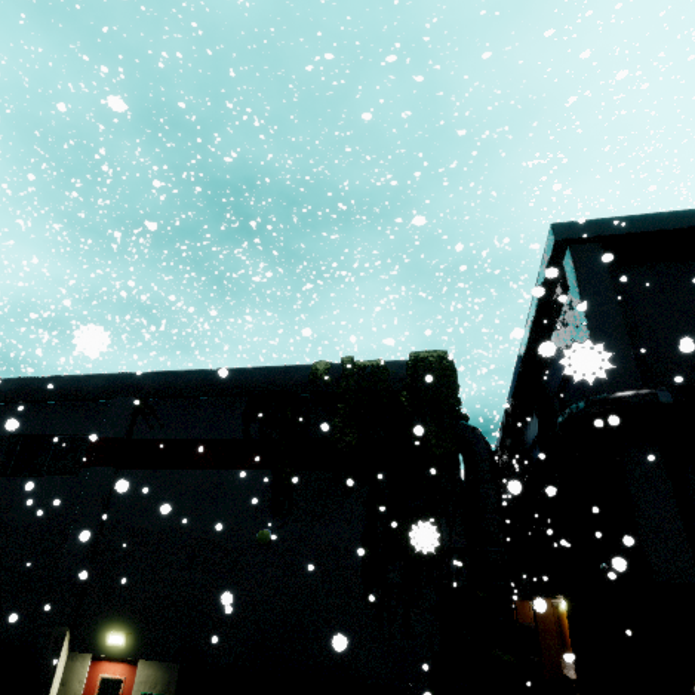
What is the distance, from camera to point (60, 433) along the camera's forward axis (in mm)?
16783

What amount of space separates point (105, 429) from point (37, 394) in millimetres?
3704

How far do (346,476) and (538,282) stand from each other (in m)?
11.0

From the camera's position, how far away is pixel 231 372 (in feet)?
53.6

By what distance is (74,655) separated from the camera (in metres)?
13.3

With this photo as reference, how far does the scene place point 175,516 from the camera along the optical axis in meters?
14.6

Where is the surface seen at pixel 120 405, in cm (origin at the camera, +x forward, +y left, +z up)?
(1659, 807, -203)

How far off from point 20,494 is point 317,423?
10595mm

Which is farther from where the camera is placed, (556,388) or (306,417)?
(556,388)

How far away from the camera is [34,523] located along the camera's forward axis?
15.3 metres

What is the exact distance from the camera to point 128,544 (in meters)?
14.5

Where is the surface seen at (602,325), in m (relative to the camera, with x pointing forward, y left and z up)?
(14.72, -7.68, 0.71)

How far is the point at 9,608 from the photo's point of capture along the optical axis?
14.2 meters

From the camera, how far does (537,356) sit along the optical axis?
23.5m

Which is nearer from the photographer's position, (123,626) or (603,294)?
(123,626)

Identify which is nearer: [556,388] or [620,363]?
[620,363]

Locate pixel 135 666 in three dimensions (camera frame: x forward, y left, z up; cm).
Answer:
(1296, 574, -856)

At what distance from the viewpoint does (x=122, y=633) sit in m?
13.2

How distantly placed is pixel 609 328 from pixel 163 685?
15896 mm

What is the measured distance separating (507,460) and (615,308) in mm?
27835

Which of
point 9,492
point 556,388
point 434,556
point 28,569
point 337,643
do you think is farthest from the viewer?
point 556,388

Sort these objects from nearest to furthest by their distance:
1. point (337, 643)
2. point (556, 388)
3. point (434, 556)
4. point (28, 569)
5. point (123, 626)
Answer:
1. point (337, 643)
2. point (434, 556)
3. point (123, 626)
4. point (28, 569)
5. point (556, 388)

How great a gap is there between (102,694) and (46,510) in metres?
5.80
